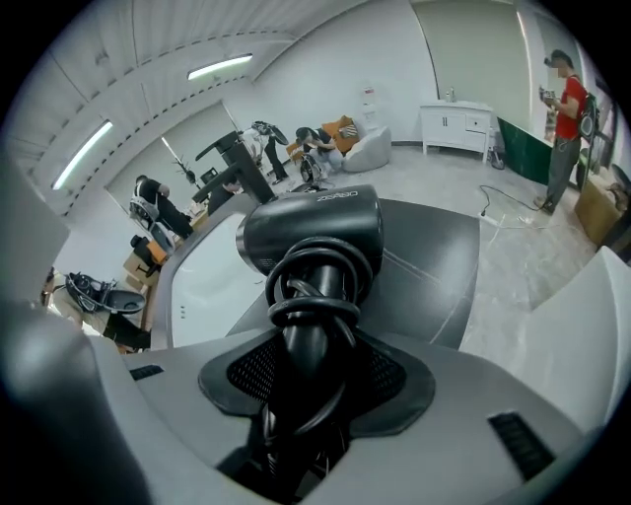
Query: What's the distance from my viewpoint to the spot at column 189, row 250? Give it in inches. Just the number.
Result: 15.7
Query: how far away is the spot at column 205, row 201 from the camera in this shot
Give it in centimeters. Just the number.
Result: 298.0
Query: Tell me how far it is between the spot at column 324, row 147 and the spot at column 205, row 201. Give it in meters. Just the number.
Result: 3.031
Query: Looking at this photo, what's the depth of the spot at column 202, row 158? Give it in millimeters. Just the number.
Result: 2700
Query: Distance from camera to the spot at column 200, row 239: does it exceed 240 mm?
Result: yes
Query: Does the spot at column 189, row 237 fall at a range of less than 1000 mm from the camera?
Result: yes
